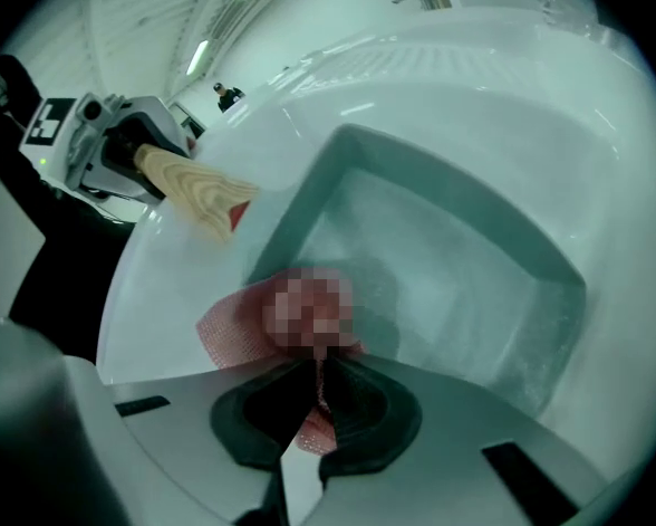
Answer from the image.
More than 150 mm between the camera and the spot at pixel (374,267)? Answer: Nope.
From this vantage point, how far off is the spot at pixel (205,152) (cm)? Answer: 14.0
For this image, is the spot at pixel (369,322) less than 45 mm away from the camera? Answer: Nope.
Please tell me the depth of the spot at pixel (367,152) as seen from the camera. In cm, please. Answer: 9.8
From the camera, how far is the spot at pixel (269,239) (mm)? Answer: 86
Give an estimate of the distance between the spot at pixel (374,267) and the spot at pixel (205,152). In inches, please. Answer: 8.2
